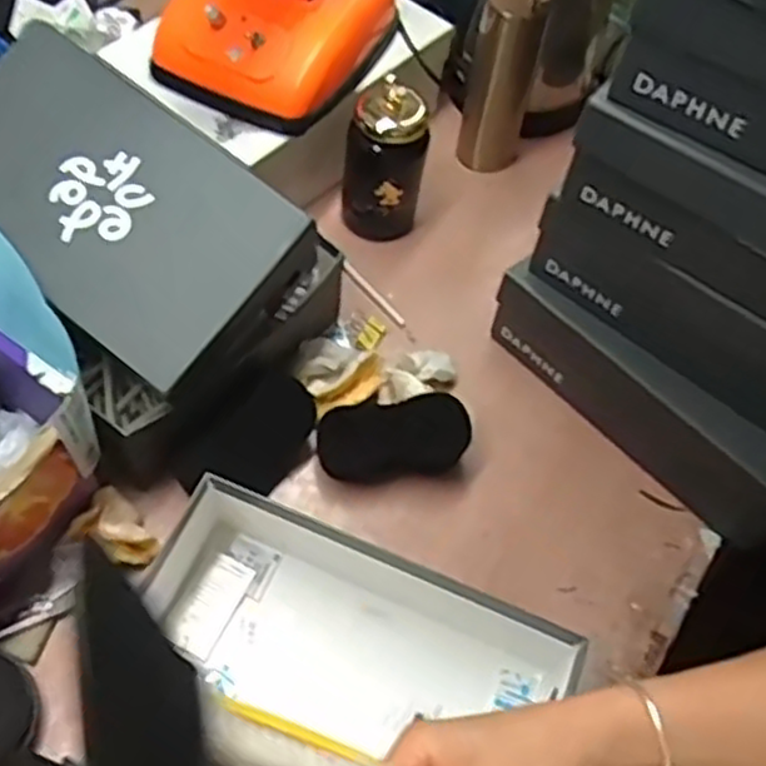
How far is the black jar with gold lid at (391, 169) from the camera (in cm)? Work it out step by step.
Opposite edges: (398, 80), (366, 240)
Physical size ≈ 15.7 cm
Size in pixels = √((398 - 366)² + (240 - 80)²) = 163 px
Focal length ≈ 860 px
Distance from the camera = focal length × physical size / size in pixels = 860 × 15.7 / 163 = 82.8 cm
